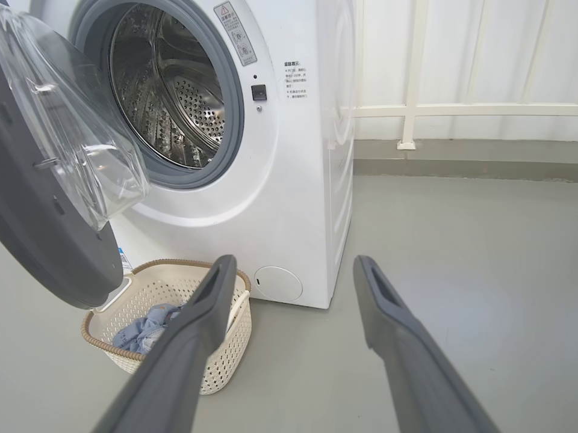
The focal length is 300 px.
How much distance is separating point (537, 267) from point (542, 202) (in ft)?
1.17

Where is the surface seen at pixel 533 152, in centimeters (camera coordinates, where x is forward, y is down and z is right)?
(109.5, -23.7, 90.1)

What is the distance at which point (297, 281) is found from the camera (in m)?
0.60

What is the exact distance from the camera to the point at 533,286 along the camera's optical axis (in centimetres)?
64.6

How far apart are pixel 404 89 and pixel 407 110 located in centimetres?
8.7

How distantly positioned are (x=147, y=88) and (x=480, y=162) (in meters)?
1.10

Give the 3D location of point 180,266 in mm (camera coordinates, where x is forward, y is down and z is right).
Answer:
(642, 107, -233)

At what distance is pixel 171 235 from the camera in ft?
2.07

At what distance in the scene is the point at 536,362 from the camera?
505mm

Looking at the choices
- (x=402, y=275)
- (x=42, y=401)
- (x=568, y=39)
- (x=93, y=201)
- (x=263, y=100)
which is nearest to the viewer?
(x=93, y=201)

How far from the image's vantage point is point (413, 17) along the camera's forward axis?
101.5cm

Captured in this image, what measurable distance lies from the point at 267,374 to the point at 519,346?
45.6 cm

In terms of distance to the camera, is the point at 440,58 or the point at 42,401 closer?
the point at 42,401

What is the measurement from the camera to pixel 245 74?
1.389 ft

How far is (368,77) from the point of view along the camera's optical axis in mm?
1167

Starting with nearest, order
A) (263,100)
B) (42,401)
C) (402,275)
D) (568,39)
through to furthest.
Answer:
(263,100)
(42,401)
(402,275)
(568,39)

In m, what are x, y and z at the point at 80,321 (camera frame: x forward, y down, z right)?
(0.693, 0.249, -0.494)

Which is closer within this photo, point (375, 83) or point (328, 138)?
point (328, 138)

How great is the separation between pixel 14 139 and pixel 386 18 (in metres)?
1.18

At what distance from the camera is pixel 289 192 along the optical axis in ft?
1.60

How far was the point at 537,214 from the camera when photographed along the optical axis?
87.4 centimetres

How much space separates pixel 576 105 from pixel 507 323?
0.89 m

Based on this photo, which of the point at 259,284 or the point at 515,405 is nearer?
the point at 515,405
